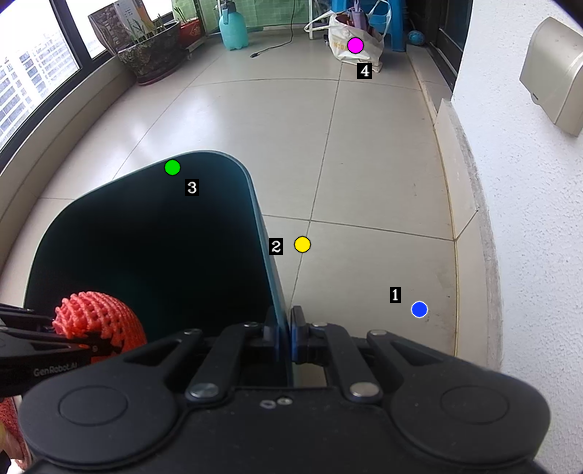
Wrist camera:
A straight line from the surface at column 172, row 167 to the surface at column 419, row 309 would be 395 millimetres long.
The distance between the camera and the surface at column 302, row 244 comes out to 468 millimetres.
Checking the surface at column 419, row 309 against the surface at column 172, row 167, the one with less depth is the surface at column 172, row 167.
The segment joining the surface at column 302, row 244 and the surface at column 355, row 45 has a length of 749 millimetres.
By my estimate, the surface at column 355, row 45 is 701 millimetres from the camera.
